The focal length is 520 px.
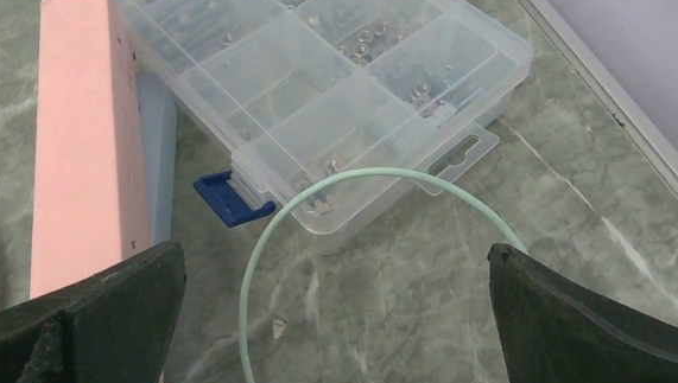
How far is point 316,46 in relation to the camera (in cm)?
24.3

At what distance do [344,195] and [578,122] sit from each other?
143 millimetres

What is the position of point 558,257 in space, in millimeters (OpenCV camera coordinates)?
(98, 30, 227)

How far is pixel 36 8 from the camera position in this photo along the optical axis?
31.9 cm

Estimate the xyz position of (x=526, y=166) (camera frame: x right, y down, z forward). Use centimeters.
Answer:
(9.3, -1.2, 25.2)

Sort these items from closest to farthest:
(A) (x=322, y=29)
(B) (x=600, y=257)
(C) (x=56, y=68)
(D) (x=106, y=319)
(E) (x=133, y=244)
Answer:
(D) (x=106, y=319), (E) (x=133, y=244), (C) (x=56, y=68), (B) (x=600, y=257), (A) (x=322, y=29)

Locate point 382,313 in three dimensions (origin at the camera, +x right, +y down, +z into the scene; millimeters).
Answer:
(19, 51, 216)

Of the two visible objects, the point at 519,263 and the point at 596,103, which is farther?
the point at 596,103

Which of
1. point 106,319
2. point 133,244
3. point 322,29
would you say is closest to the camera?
point 106,319

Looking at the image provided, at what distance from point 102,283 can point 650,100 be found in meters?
0.313

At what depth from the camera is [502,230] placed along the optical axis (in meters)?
0.230

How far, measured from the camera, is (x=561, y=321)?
96mm

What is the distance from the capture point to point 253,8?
0.851ft

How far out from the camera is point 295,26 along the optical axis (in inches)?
9.82

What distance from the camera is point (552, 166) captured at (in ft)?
0.826

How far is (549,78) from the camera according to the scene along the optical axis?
281 mm

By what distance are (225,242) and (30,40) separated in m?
0.184

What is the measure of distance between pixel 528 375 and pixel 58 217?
14.2cm

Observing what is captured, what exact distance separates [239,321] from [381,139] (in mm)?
97

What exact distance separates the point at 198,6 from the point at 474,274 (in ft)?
0.608

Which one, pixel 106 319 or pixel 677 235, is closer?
pixel 106 319

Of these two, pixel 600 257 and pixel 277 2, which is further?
pixel 277 2

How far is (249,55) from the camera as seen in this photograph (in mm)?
241
